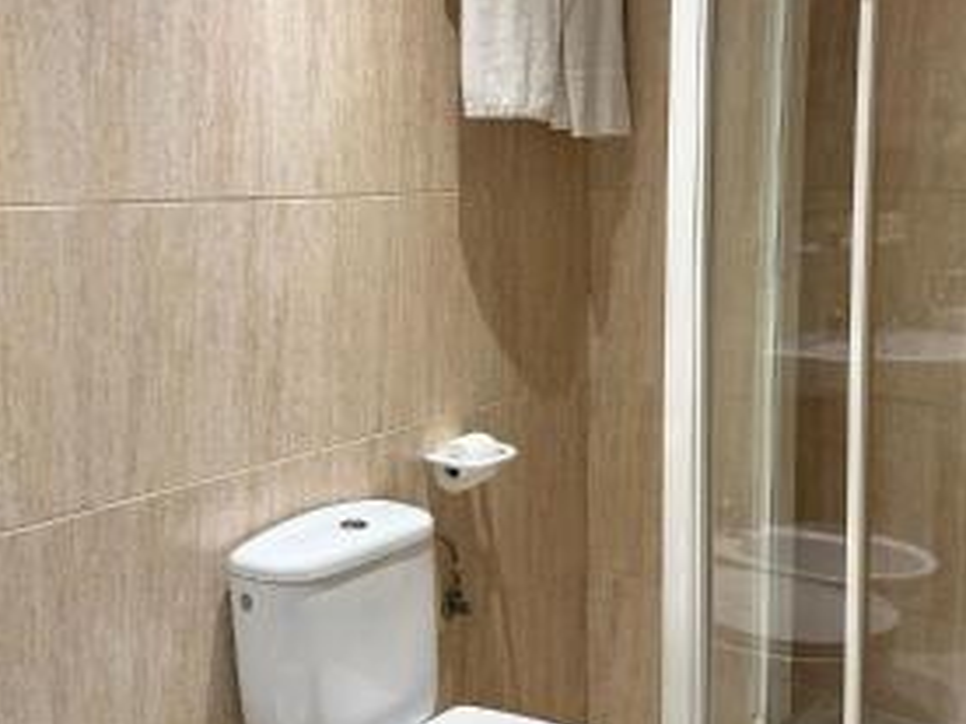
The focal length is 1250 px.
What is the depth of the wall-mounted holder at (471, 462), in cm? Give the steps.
Edge pixels: (434, 481), (513, 444)
Real size ~ 16.2 cm
Size in the image = sqrt((513 - 434)**2 + (481 - 444)**2) = 87 px
Distance from the camera = focal length * real size / size in the image = 1250 * 16.2 / 87 = 232.8 cm
